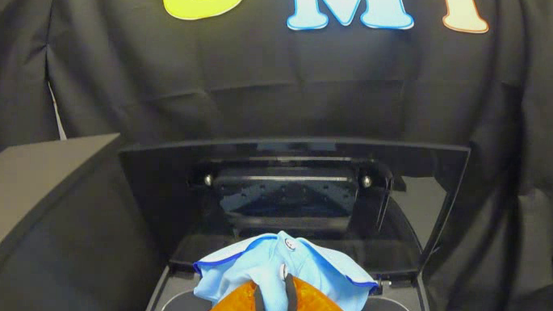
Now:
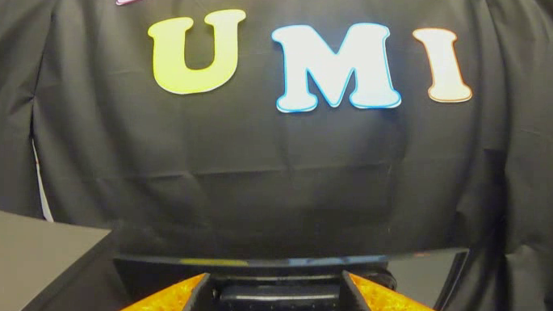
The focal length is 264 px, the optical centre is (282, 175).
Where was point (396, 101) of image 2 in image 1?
[409, 23]
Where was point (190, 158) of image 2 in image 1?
[205, 78]
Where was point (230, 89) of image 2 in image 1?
[240, 12]
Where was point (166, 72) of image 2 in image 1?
[176, 2]
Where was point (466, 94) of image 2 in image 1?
[482, 27]
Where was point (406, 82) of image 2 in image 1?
[419, 9]
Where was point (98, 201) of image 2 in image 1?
[115, 126]
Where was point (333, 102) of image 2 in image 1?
[344, 21]
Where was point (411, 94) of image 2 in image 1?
[424, 19]
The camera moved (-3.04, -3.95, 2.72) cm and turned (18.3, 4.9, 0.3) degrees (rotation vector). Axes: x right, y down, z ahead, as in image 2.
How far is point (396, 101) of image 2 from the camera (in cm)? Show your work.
In image 1: (409, 23)
Lens distortion: too large to triangulate
Depth ~ 69.0 cm
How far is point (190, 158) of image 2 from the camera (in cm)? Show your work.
In image 1: (205, 78)
Lens distortion: too large to triangulate
Depth ~ 77.2 cm
